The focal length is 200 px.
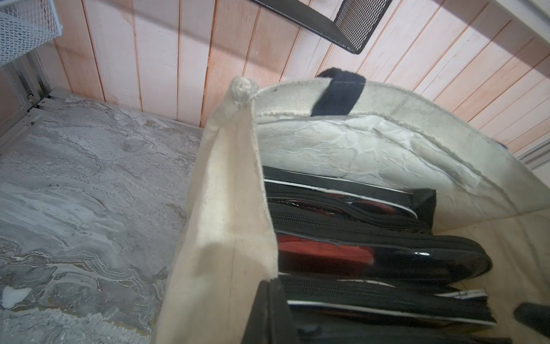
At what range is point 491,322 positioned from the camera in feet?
0.607

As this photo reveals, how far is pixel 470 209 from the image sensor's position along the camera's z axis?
0.214 metres

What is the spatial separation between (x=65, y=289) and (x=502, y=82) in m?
0.784

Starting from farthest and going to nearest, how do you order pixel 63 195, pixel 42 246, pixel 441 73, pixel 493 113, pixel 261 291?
pixel 493 113
pixel 441 73
pixel 63 195
pixel 42 246
pixel 261 291

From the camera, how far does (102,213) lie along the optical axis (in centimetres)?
26.7

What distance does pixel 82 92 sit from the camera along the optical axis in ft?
1.244

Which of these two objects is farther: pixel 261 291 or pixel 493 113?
pixel 493 113

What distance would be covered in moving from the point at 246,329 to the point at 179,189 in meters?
0.302

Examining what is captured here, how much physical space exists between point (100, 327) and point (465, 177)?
0.394 meters

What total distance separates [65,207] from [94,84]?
0.238m

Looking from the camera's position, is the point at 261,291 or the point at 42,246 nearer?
the point at 261,291

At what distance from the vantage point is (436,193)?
225 millimetres

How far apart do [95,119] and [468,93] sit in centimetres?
74.1

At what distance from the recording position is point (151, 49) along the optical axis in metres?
0.341

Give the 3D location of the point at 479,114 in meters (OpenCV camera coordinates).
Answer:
(0.475, -0.126, 0.478)

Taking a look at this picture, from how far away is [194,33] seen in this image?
0.332m

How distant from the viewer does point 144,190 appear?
0.306m

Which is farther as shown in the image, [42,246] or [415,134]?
[42,246]

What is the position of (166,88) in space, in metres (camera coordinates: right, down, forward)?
(-0.211, -0.151, 0.388)

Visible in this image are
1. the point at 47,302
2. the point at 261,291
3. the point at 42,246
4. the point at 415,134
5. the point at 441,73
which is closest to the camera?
the point at 261,291

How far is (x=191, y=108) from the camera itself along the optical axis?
0.420 metres

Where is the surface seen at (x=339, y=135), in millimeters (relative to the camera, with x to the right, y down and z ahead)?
(61, -32, 192)

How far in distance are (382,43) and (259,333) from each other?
1.450ft
